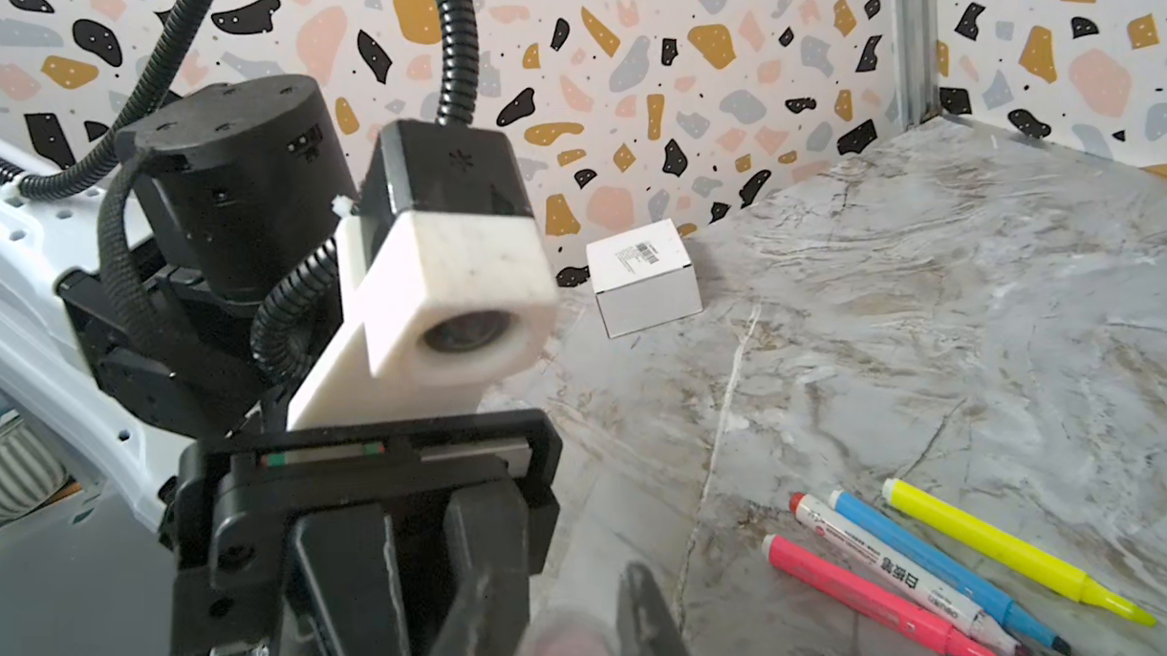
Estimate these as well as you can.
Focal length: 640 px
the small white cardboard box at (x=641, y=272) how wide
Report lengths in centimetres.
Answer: To fit around the small white cardboard box at (x=641, y=272), the fingers should spread 9.1 cm.
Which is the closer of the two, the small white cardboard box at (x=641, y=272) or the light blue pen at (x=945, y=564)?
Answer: In the depth comparison of the small white cardboard box at (x=641, y=272) and the light blue pen at (x=945, y=564), the closer one is the light blue pen.
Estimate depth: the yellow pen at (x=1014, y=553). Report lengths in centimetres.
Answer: Measured from the camera, the yellow pen at (x=1014, y=553) is 33.6 cm away.
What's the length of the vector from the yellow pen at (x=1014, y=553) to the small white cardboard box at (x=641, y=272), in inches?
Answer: The small white cardboard box at (x=641, y=272) lies at a distance from the yellow pen at (x=1014, y=553) of about 12.7 in.
